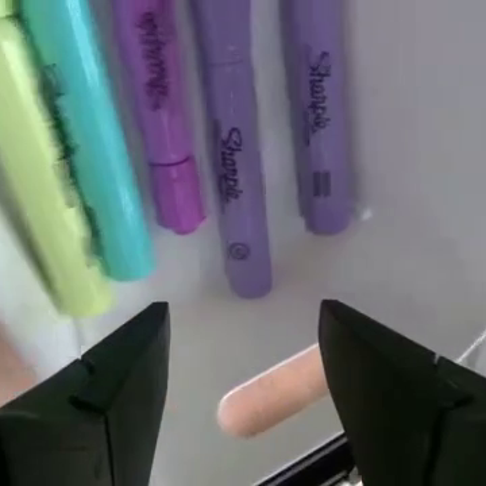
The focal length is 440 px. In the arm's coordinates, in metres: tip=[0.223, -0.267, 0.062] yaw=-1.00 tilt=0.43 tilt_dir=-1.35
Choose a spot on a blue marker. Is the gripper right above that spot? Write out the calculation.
Blue marker: at (72, 35)
Where the gripper would land: (174, 230)
Error right in the image ~ -0.027 m
Error up in the image ~ 0.062 m
Image right, in the arm's axes = (cos(yaw), sin(yaw)) = (cos(-1.00), sin(-1.00)) = (0.540, -0.841)
Image up, in the arm's axes = (-sin(yaw), cos(yaw)) = (0.841, 0.540)
Move = error right * image right + error up * image up = -0.027 * (0.540, -0.841) + 0.062 * (0.841, 0.540) = (0.038, 0.056) m
Goal = tip + move = (0.223, -0.267) + (0.038, 0.056) = (0.261, -0.211) m
Distance to move = sqrt(0.038**2 + 0.056**2) = 0.068 m
Lined up (within 0.02 m)? 0.068 >= 0.02, so no
